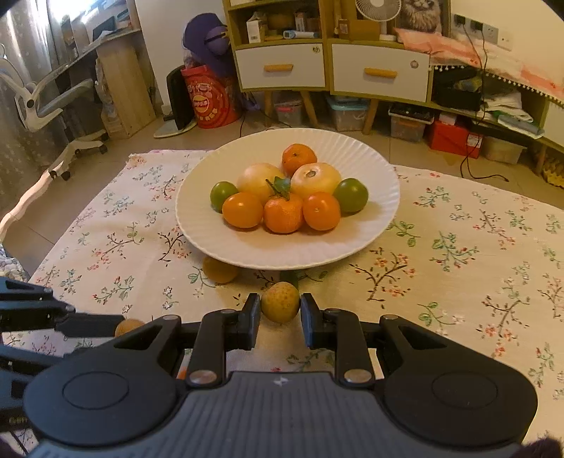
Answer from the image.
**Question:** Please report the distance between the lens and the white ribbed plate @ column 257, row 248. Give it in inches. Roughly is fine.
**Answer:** Its depth is about 8 inches.

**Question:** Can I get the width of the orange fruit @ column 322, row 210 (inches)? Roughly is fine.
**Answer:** I'd put it at 1 inch.

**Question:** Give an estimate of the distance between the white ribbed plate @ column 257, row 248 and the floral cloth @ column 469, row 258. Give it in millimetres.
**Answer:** 191 millimetres

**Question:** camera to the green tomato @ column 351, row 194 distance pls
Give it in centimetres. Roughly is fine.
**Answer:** 21 centimetres.

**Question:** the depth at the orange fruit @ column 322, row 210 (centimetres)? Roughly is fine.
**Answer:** It's roughly 20 centimetres from the lens.

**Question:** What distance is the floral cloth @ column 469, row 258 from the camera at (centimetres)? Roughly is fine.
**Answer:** Approximately 19 centimetres.

